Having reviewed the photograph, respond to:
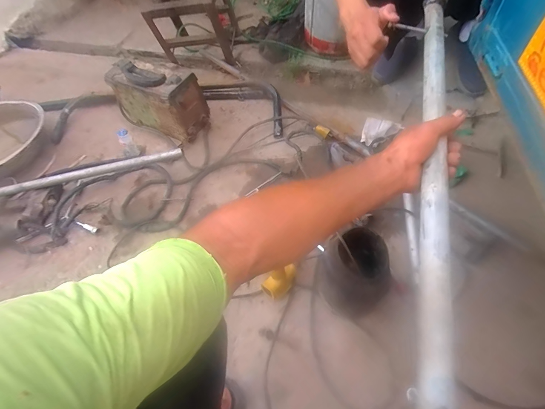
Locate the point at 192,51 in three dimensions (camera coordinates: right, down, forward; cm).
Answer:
(-36.0, -69.0, 143.0)

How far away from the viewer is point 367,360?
62.0 centimetres

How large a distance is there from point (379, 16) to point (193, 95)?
62.6cm

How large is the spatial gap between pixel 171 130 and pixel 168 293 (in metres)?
0.92

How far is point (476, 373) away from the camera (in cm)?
60.1

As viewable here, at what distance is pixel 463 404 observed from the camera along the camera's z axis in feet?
1.92

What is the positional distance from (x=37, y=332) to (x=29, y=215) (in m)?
0.93

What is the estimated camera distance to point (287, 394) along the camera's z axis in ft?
2.03

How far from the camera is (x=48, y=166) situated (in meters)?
1.06

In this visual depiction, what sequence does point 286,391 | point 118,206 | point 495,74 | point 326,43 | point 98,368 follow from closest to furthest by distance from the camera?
1. point 98,368
2. point 495,74
3. point 286,391
4. point 118,206
5. point 326,43

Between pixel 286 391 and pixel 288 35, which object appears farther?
pixel 288 35

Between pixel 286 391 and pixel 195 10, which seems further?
pixel 195 10

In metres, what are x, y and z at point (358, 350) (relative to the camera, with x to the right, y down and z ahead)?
(0.172, 0.292, 0.633)

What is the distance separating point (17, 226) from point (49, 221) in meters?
0.08

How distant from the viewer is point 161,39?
4.490ft

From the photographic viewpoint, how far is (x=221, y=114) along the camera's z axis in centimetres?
114.4

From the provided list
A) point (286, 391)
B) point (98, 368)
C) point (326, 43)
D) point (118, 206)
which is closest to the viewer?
point (98, 368)

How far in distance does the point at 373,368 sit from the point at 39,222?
95.4cm

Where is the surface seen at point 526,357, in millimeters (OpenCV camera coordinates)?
(485, 292, 606)

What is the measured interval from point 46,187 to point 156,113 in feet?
1.30

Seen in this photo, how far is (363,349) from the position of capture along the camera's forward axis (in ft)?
2.07

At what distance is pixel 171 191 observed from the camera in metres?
0.95

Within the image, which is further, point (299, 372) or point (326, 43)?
point (326, 43)
